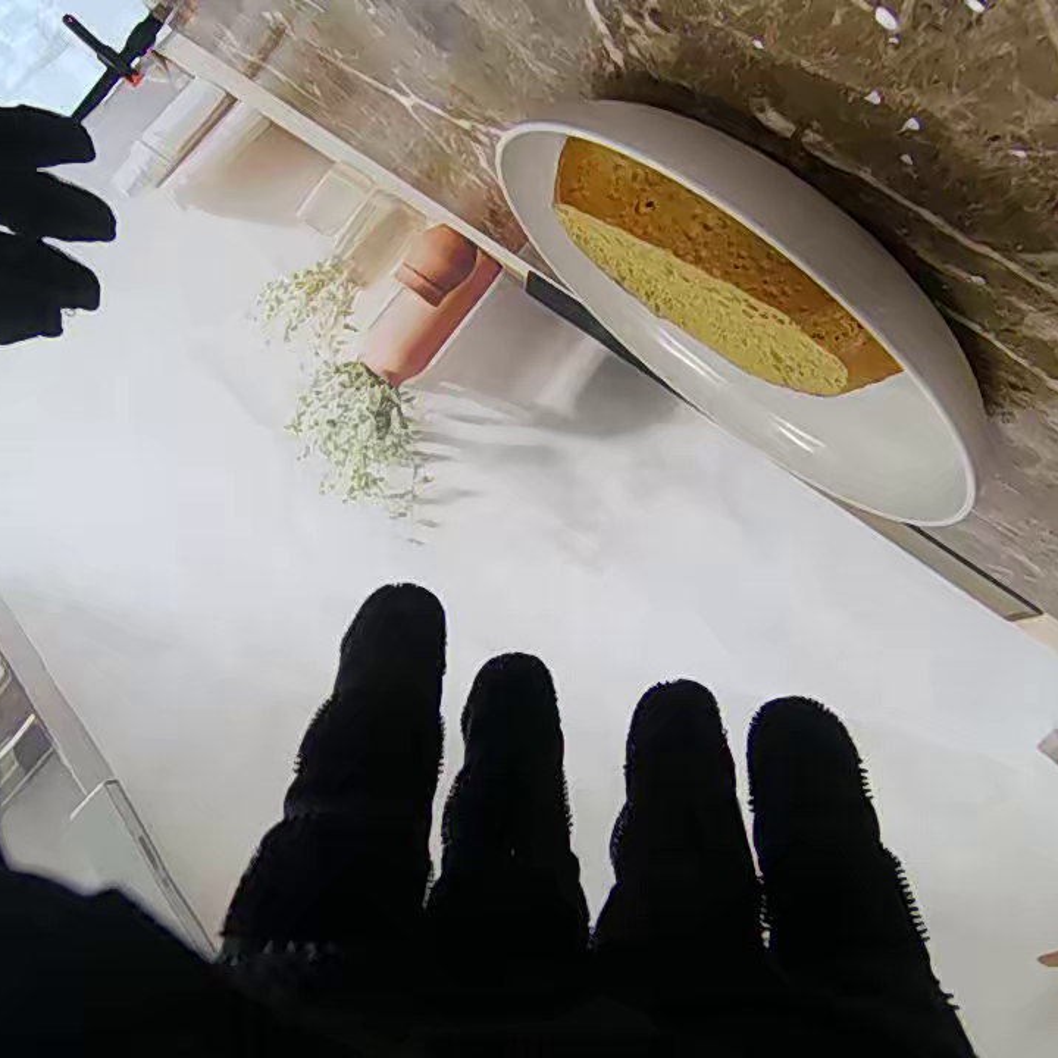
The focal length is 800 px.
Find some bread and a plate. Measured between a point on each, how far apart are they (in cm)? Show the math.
Bread: at (711, 276), depth ~ 30.3 cm
Plate: at (888, 443), depth ~ 33.4 cm
Gap across the image ~ 10.2 cm
Depth gap = 33.4 - 30.3 = 3.1 cm
Straight-line distance = sqrt(gap across the image**2 + depth gap**2) = sqrt(10.2**2 + 3.1**2) = 10.7 cm
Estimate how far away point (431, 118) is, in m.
0.49
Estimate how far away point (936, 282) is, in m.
0.26
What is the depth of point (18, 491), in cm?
95.7
